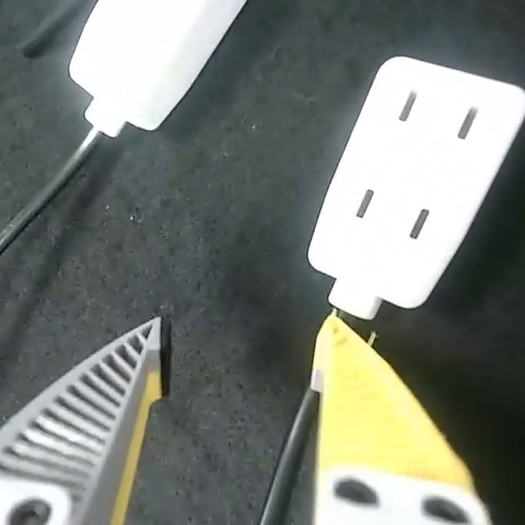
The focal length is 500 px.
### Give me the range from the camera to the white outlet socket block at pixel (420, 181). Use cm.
10.5 centimeters

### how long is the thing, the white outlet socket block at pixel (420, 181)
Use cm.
5.7 centimeters

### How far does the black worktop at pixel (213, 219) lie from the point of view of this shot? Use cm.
14.4 centimeters

